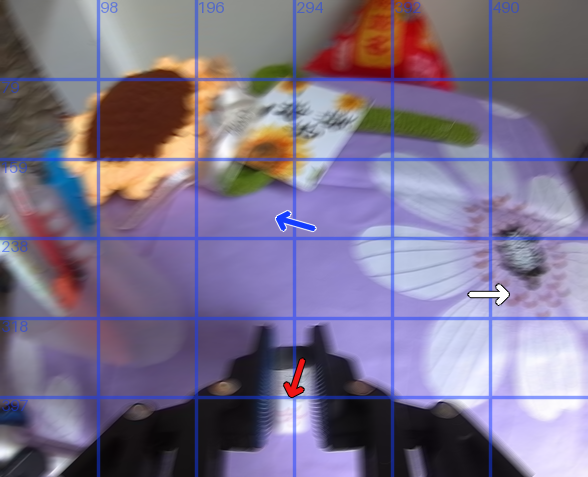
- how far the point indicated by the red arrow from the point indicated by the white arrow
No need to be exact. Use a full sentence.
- The distance from the point indicated by the red arrow to the point indicated by the white arrow is 16 cm.
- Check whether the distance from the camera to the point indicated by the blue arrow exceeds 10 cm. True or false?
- true
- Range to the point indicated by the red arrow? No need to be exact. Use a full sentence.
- From the lens, the point indicated by the red arrow is about 11 cm away.
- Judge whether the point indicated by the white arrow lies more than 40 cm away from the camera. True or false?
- false
